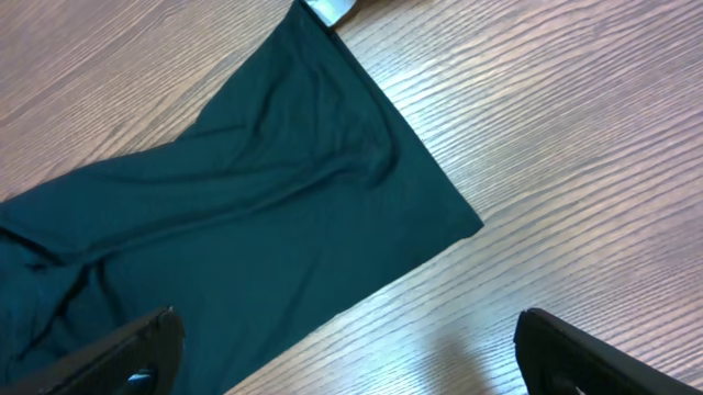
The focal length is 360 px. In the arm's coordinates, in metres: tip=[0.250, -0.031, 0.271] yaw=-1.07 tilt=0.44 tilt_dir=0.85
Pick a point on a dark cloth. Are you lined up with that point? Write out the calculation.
Dark cloth: at (247, 225)
Where the gripper would land: (392, 225)
Offset right in the picture ≈ -0.162 m
Offset up in the picture ≈ -0.005 m
Picture right, in the arm's axes = (cos(yaw), sin(yaw)) = (cos(-1.07), sin(-1.07)) = (0.480, -0.877)
Picture up, in the arm's axes = (-sin(yaw), cos(yaw)) = (0.877, 0.480)
Move = offset right × picture right + offset up × picture up = -0.162 × (0.480, -0.877) + (-0.005) × (0.877, 0.480) = (-0.082, 0.140) m
Target = tip + move = (0.250, -0.031) + (-0.082, 0.140) = (0.168, 0.109) m
Distance to move = √((-0.082)² + 0.140²) = 0.162 m
Lined up (within 0.02 m)? 0.162 ≥ 0.02, so no
